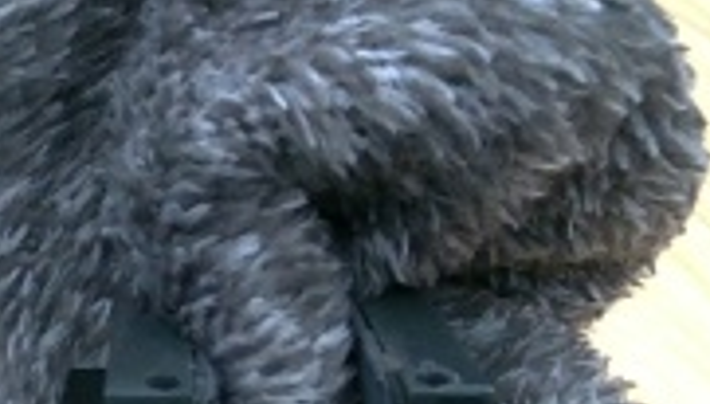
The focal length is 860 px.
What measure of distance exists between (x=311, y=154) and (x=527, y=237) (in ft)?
0.091

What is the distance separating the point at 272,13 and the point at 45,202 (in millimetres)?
31

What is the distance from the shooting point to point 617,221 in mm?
97

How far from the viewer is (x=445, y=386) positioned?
0.077 meters

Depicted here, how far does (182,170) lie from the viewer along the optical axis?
82 millimetres

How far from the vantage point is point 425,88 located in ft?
0.270

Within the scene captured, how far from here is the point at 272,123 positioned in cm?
8.2

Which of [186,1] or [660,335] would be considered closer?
[186,1]

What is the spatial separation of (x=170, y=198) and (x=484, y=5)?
0.115 feet

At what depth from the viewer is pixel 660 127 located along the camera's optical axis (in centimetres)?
9.4

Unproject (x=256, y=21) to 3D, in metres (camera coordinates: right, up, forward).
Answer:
(-0.010, 0.018, 0.086)

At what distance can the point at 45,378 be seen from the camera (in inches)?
3.45

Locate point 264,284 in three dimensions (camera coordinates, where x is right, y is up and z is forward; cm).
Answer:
(-0.9, -0.8, 8.2)

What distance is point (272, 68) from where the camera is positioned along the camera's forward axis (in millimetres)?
83

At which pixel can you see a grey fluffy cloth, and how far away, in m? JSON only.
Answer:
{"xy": [245, 84], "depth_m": 0.083}

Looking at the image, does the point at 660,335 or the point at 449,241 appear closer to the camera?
the point at 449,241

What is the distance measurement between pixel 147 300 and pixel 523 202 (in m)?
0.039
